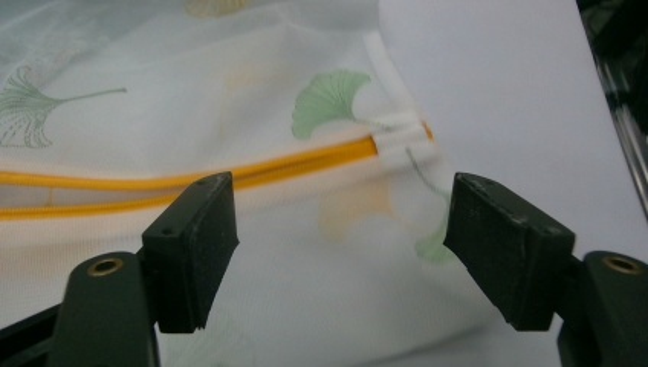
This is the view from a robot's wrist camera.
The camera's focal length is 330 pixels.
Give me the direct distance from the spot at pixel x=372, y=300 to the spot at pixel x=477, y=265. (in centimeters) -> Measured point to point, the spot at pixel x=372, y=300 and the spot at pixel x=477, y=265 are 5.1 centimeters apart.
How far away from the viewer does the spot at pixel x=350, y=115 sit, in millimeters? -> In this image, the depth of the spot at pixel x=350, y=115 is roughly 173 millimeters.
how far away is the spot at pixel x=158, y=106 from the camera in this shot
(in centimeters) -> From where the picture was taken, the spot at pixel x=158, y=106 is about 18.4 centimeters away.
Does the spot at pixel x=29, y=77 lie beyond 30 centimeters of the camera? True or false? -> False.
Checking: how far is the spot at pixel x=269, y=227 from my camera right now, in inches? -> Along the camera's viewing axis, the spot at pixel x=269, y=227 is 5.7 inches out.
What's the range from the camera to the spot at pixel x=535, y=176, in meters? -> The estimated depth of the spot at pixel x=535, y=176 from the camera is 0.151 meters.
